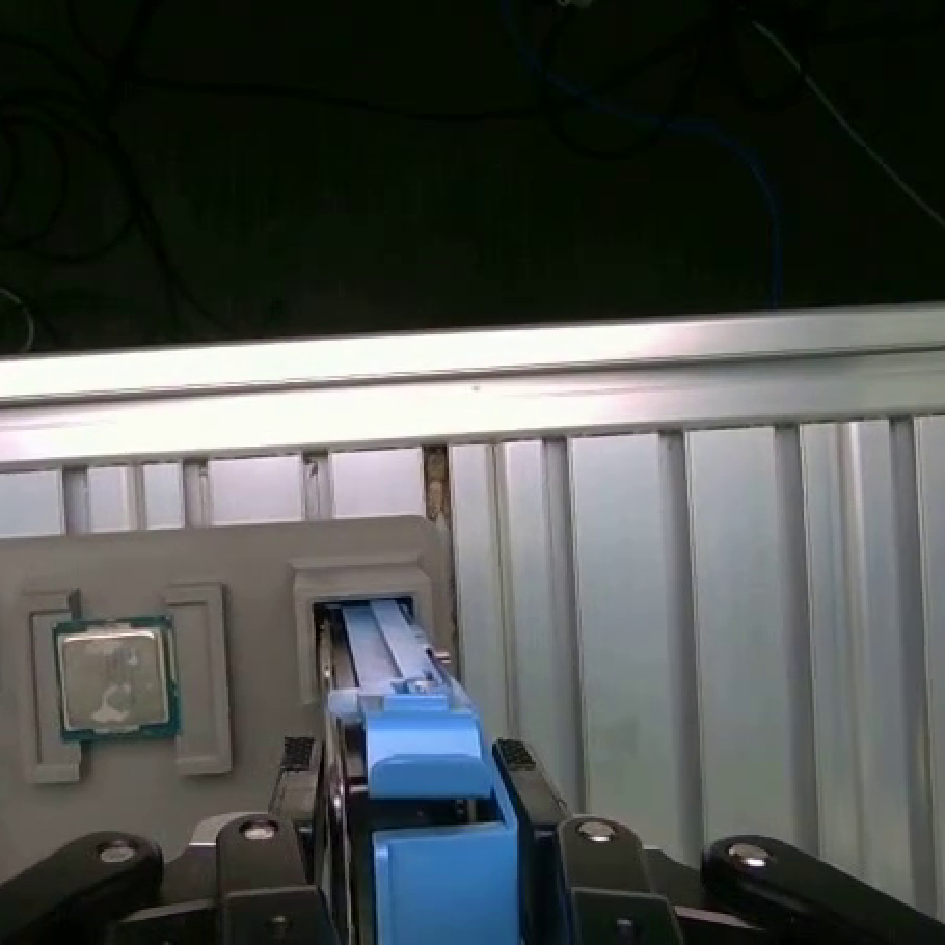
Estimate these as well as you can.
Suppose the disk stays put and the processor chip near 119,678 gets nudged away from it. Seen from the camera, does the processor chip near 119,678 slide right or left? left
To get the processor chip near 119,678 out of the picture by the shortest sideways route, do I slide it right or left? left
